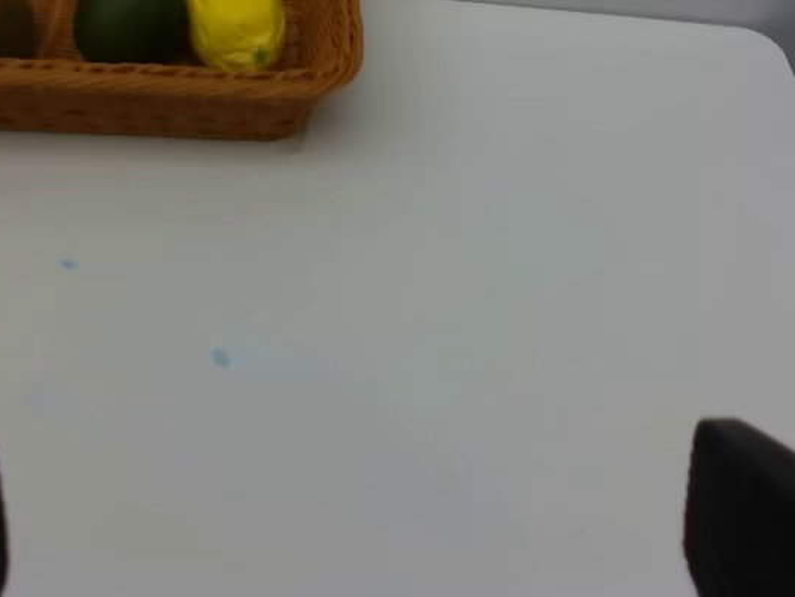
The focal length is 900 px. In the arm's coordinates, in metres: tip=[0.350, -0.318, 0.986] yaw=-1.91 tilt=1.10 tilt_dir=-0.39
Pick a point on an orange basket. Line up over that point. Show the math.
Orange basket: pixel (111, 105)
Going straight down, the gripper lands: below the image
Error right in the image ~ -0.100 m
Error up in the image ~ 0.346 m
Image right, in the arm's axes = (cos(yaw), sin(yaw)) = (cos(-1.91), sin(-1.91)) = (-0.333, -0.943)
Image up, in the arm's axes = (-sin(yaw), cos(yaw)) = (0.943, -0.333)
Move = error right * image right + error up * image up = -0.100 * (-0.333, -0.943) + 0.346 * (0.943, -0.333) = (0.360, -0.021) m
New position = tip + move = (0.350, -0.318) + (0.360, -0.021) = (0.710, -0.339) m
Length of the move = sqrt(0.360**2 + (-0.021)**2) = 0.361 m
Lined up before moving (within 0.02 m)? 0.361 >= 0.02, so no
